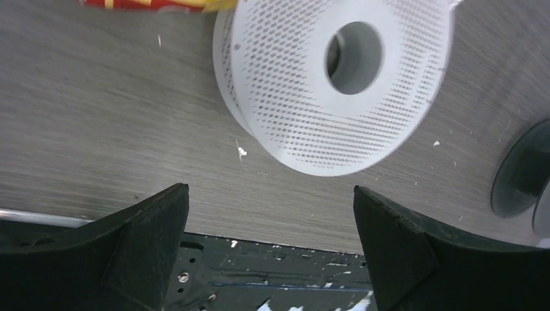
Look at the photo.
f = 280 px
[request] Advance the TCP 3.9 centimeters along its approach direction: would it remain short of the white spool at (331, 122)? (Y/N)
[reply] Y
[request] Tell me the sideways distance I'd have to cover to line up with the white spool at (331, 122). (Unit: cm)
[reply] 4.8 centimeters right
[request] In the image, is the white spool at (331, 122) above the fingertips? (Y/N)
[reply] Y
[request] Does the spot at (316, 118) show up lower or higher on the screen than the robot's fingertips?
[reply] higher
